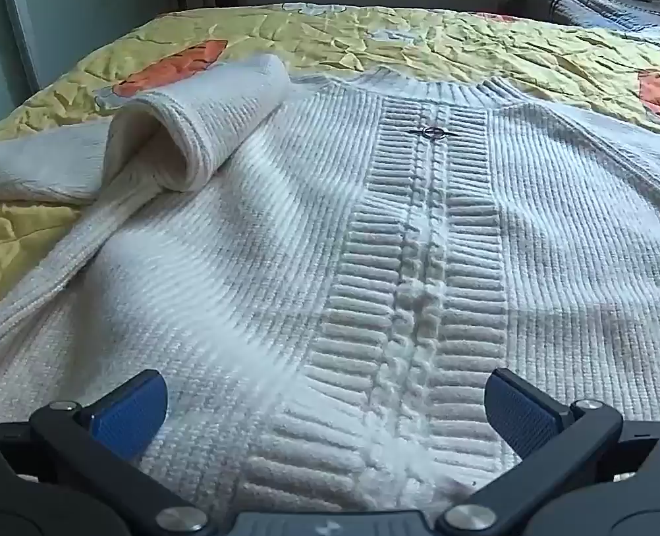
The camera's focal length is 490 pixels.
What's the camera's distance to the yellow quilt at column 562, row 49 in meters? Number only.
0.570

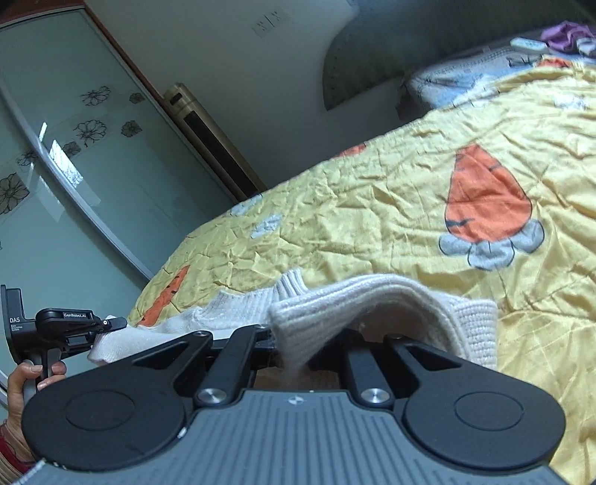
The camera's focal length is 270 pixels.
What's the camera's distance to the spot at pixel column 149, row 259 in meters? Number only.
1.041

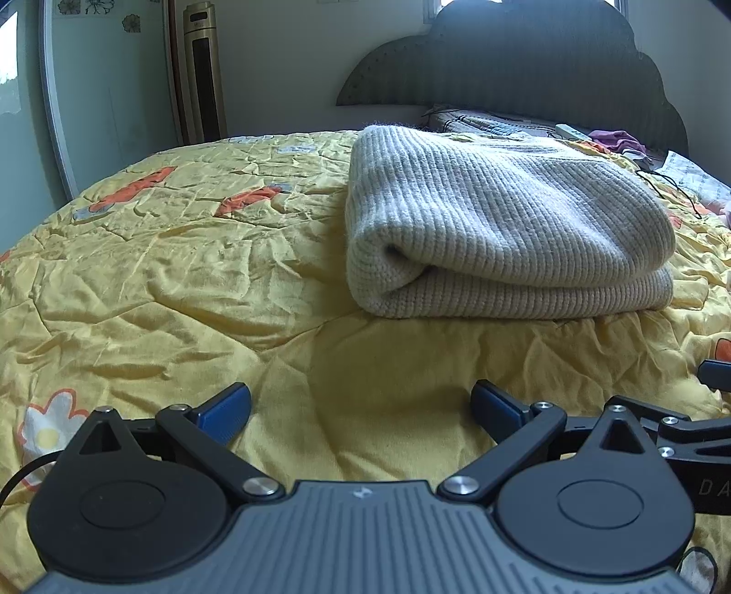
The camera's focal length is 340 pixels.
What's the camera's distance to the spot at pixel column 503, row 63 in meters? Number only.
1.129

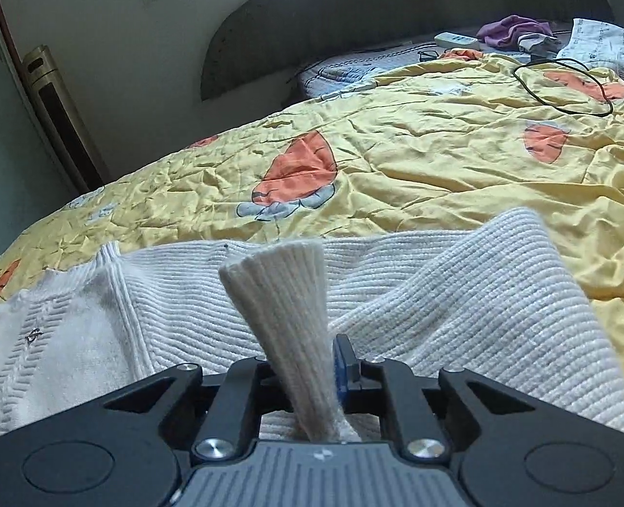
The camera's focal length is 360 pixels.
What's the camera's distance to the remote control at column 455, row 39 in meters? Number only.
0.869

